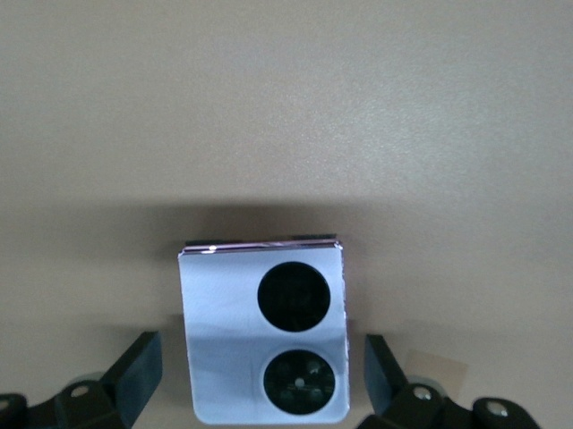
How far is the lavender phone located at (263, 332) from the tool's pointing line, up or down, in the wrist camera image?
up: 0.9 centimetres

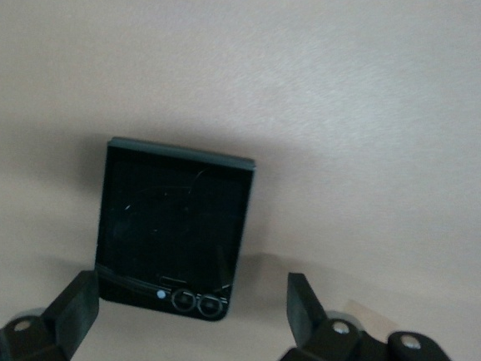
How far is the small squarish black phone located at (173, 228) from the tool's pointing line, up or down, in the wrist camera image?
up: 2.9 centimetres

